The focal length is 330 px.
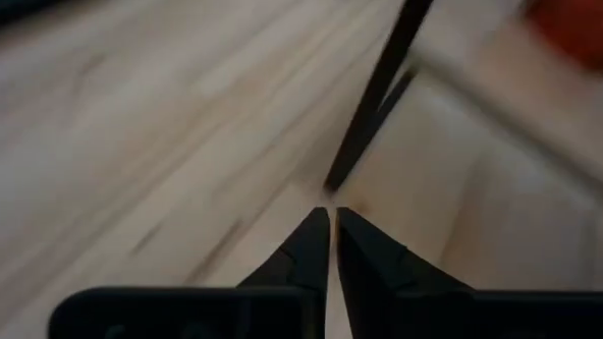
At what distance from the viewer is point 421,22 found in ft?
0.46

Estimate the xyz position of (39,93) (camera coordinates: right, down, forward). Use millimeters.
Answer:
(-188, -55, 235)

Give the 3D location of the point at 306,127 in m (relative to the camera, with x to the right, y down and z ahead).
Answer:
(0.004, -0.035, 0.278)

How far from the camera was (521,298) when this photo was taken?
3.4 cm

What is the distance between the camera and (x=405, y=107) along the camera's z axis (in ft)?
1.06

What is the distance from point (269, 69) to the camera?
0.29 m

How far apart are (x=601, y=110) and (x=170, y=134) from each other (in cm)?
25.7

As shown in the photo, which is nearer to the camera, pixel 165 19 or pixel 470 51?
pixel 470 51

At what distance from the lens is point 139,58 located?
0.863 feet

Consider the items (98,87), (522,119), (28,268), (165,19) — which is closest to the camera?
(522,119)

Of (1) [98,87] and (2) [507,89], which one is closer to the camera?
(2) [507,89]

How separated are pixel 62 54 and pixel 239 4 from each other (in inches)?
6.30

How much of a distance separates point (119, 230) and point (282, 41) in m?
0.22

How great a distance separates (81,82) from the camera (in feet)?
0.81

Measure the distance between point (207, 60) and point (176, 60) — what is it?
0.03 metres

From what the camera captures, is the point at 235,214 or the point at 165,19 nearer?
the point at 235,214

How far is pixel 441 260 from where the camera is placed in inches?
10.10

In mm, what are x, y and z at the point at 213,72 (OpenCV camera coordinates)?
(-74, -82, 277)

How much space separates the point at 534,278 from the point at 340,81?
0.24m

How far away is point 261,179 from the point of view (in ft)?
0.81

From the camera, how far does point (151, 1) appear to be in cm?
29.1

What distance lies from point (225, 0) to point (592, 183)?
1.042ft

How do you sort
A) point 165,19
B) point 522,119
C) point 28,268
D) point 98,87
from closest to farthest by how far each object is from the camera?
point 522,119, point 28,268, point 98,87, point 165,19
